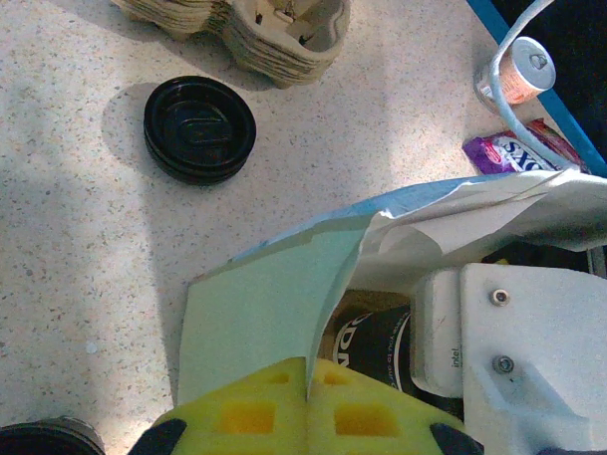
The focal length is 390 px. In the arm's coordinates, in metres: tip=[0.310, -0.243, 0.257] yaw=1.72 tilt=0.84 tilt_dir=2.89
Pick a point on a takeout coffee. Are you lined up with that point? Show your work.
Takeout coffee: pixel (373, 343)
Where the gripper would land if lowered straight down: (193, 361)
Gap right in the picture ~ 0.111 m
Gap up in the picture ~ 0.013 m
Picture right, in the arm's axes = (cos(yaw), sin(yaw)) = (cos(1.72), sin(1.72)) = (-0.149, 0.989)
Picture up, in the arm's axes = (-sin(yaw), cos(yaw)) = (-0.989, -0.149)
Move = gap right * picture right + gap up * picture up = 0.111 * (-0.149, 0.989) + 0.013 * (-0.989, -0.149) = (-0.029, 0.108) m
New position = tip + move = (0.310, -0.243) + (-0.029, 0.108) = (0.281, -0.135) m
Distance to move = sqrt((-0.029)**2 + 0.108**2) = 0.112 m
Lined up (within 0.02 m)? 0.112 >= 0.02, so no
